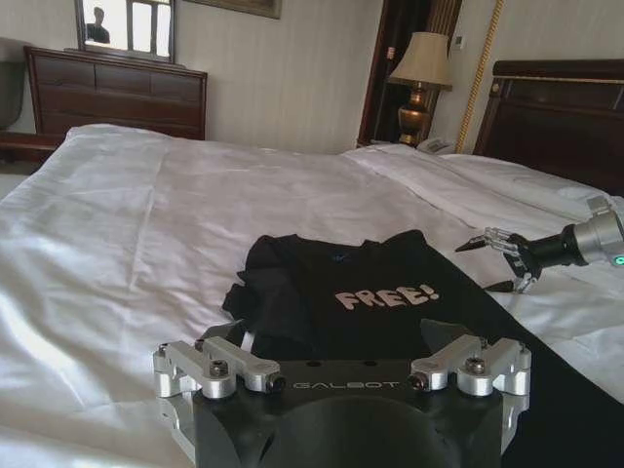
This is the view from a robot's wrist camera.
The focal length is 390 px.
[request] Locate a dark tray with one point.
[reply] I can't tell, because I don't see any dark tray.
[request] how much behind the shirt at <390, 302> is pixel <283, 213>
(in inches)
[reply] Measured from the camera, pixel <283, 213> sits behind the shirt at <390, 302> by 12.5 inches.
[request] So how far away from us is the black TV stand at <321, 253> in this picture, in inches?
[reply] I can't spot any black TV stand.
